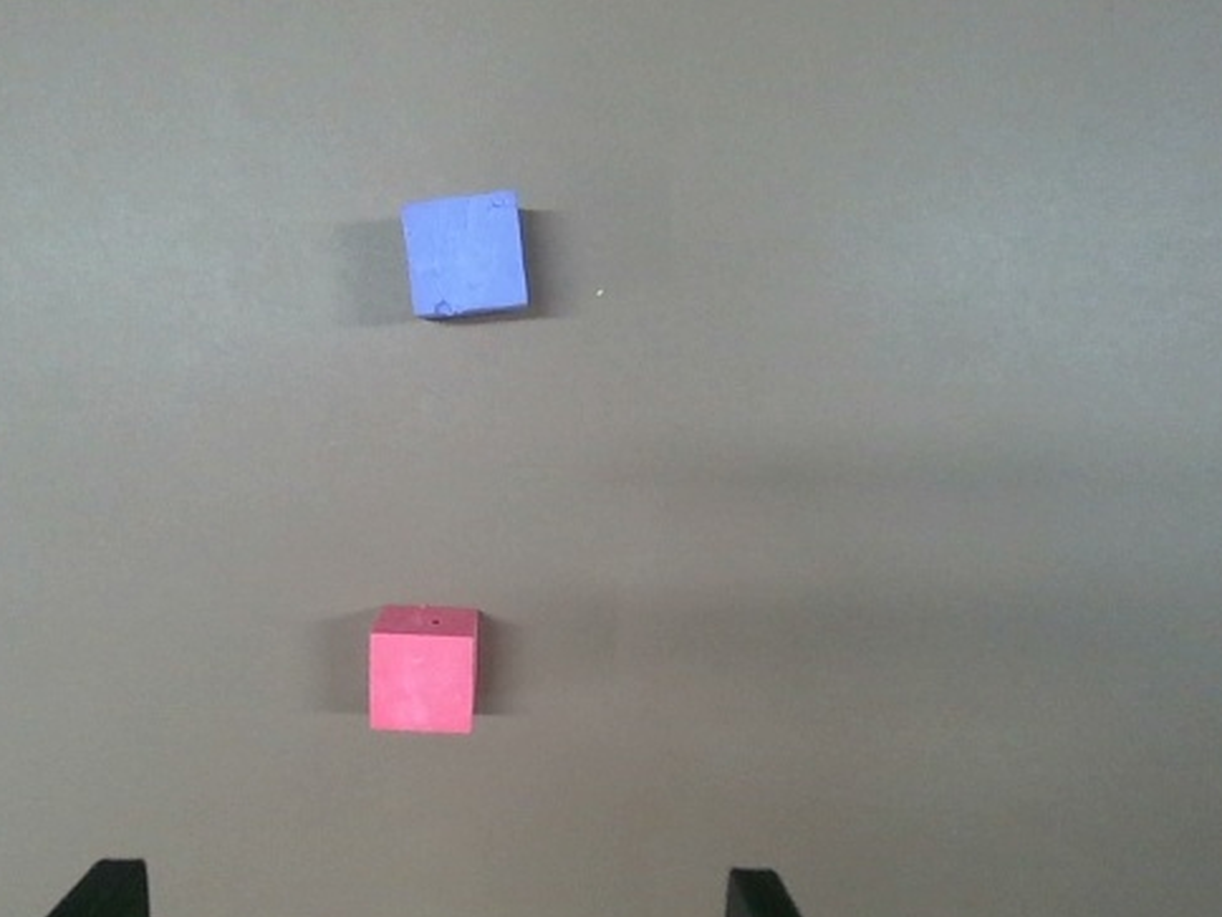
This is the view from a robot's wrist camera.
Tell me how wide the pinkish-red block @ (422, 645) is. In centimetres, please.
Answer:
6.2 centimetres
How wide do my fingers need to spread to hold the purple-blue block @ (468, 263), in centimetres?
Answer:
5.9 centimetres
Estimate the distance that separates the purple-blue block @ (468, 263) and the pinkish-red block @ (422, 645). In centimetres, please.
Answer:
21.3 centimetres
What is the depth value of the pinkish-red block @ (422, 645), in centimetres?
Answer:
56.5 centimetres
